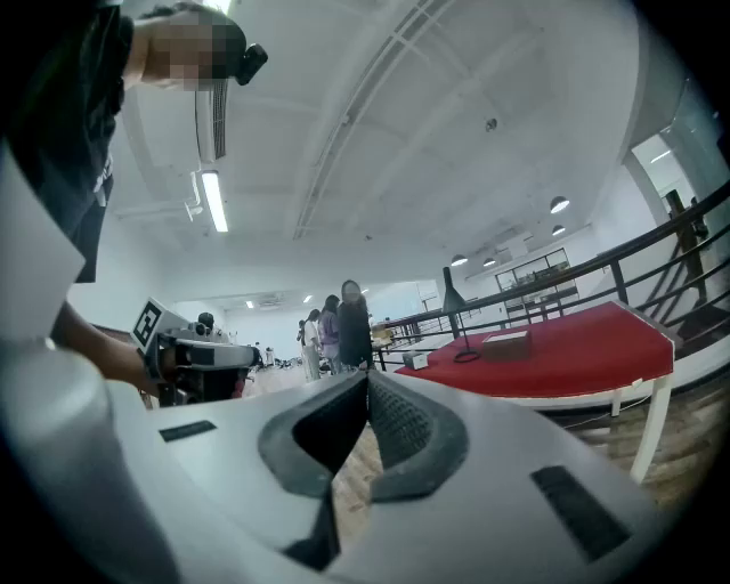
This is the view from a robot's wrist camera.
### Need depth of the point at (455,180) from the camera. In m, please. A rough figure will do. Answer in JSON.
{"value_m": 3.4}

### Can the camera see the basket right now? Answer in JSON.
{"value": false}

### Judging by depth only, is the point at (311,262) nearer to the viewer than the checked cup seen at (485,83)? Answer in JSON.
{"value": null}

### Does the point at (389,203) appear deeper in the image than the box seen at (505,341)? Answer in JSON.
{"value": true}

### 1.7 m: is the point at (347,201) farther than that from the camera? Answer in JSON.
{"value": true}

